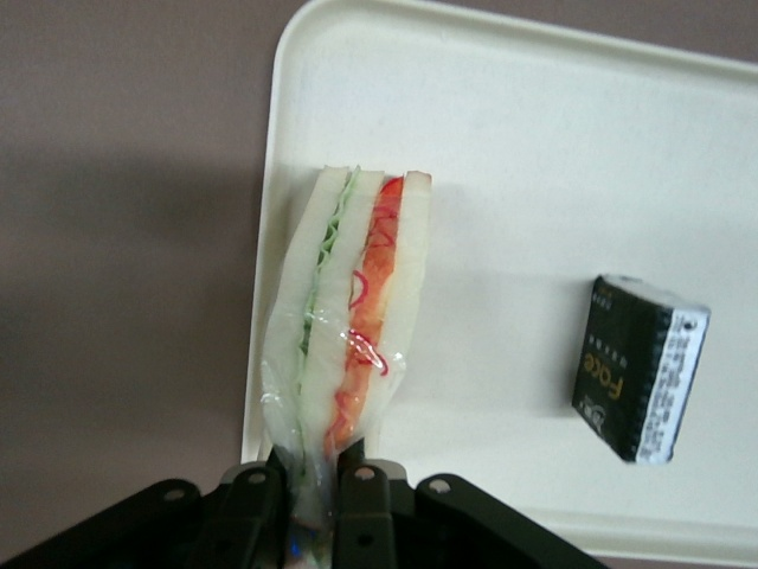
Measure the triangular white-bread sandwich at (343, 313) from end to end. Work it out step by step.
Real size ≈ 11.7 cm
Edge pixels: (300, 518), (373, 172)
Apparent size = √((373 − 300)² + (518 − 172)²) = 354 px
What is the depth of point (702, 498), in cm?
28.3
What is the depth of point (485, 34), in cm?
20.7
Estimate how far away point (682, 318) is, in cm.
19.5
